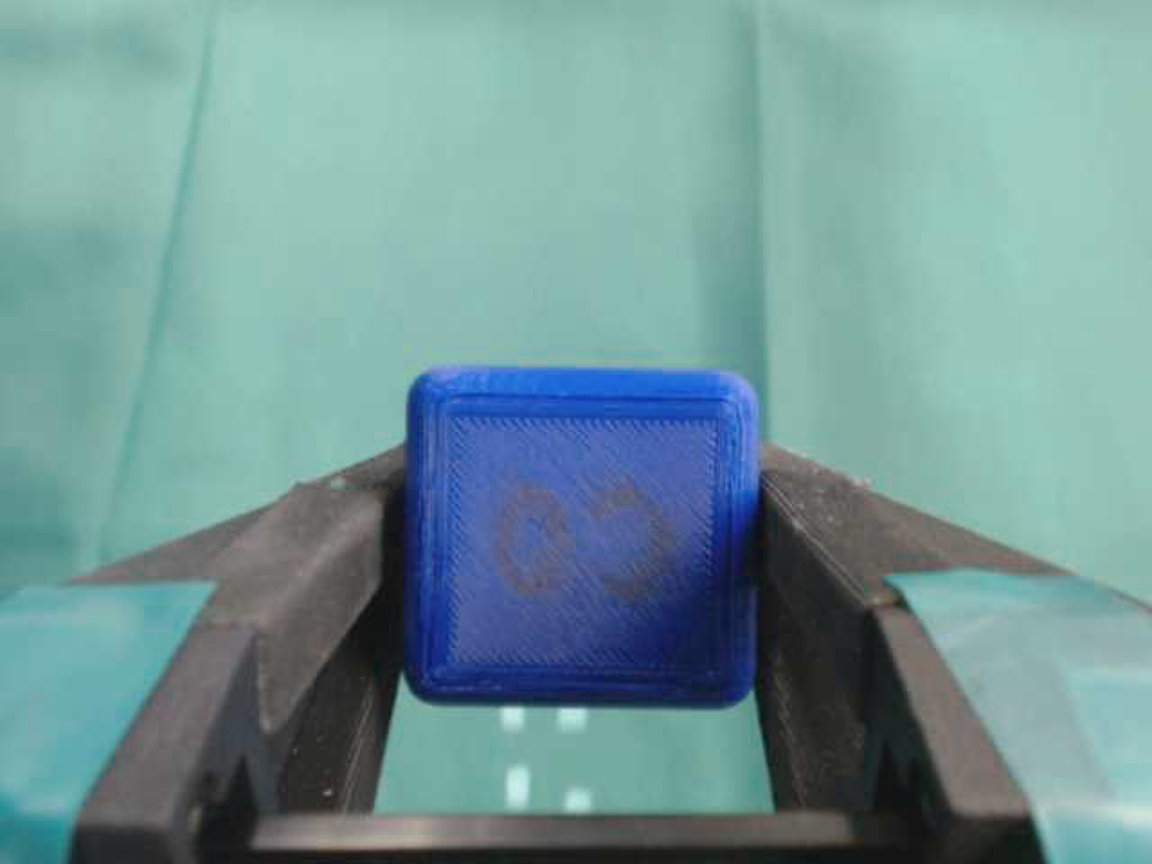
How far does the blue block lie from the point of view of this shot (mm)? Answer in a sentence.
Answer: Seen from the camera, the blue block lies at a depth of 137 mm.
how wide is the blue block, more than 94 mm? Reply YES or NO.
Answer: NO.
